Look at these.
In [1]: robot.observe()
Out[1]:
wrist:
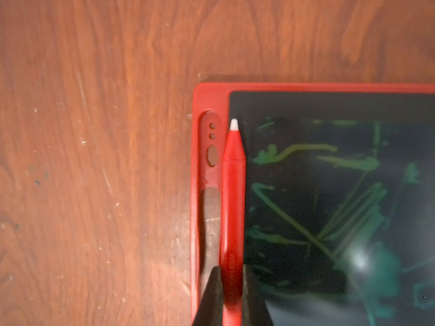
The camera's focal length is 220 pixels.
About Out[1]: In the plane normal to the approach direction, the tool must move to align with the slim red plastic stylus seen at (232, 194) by 0.1 cm left and 3.7 cm up.
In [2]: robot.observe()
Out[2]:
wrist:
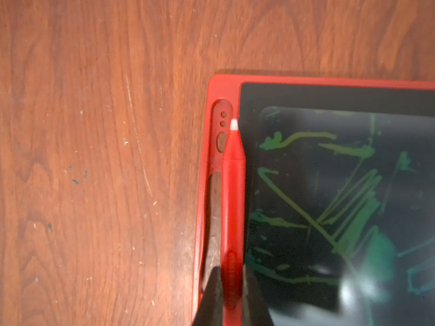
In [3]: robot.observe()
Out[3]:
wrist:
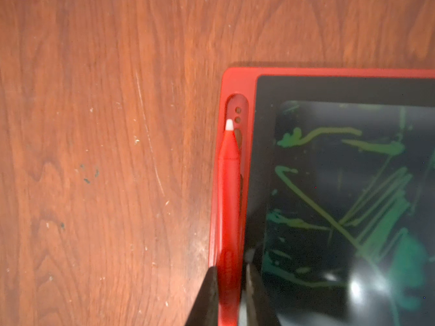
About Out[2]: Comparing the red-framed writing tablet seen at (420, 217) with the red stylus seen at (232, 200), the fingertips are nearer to the red stylus.
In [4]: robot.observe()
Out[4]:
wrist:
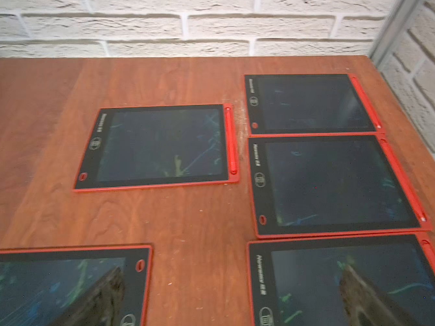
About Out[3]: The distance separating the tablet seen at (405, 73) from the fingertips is 10.0 cm.
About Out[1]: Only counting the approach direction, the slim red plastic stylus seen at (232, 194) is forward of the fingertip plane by 0.7 cm.
